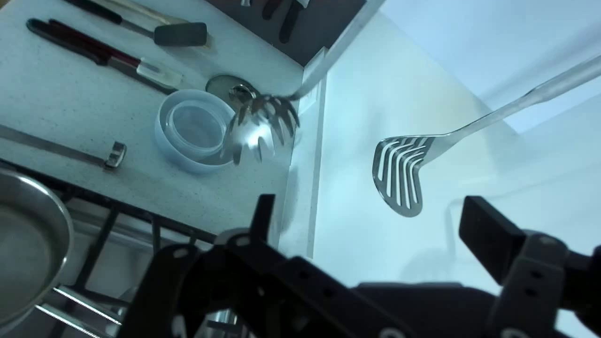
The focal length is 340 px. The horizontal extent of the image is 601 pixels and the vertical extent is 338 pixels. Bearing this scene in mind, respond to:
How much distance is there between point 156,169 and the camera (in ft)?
2.13

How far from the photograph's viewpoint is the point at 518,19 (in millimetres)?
308

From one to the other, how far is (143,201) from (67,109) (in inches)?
8.23

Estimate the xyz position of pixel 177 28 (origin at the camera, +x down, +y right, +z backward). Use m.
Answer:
(-0.333, -0.296, -0.809)

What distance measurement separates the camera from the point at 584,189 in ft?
1.10

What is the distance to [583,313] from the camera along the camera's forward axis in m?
0.11

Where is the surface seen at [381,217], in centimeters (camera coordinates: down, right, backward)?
(7.5, 12.3, -54.8)

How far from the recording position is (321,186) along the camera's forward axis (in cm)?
74.5

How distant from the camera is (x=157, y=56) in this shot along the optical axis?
785 millimetres

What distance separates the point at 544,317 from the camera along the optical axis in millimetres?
75

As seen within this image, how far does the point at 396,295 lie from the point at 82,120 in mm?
675

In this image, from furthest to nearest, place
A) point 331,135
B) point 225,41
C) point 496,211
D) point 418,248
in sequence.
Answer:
point 225,41 → point 331,135 → point 418,248 → point 496,211

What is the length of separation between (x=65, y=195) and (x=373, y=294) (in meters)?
0.56

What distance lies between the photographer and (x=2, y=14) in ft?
2.02

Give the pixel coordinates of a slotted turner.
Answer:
[399,181]

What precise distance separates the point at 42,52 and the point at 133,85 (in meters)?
0.15

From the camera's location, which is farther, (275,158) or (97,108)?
(275,158)

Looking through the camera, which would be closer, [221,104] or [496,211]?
[496,211]
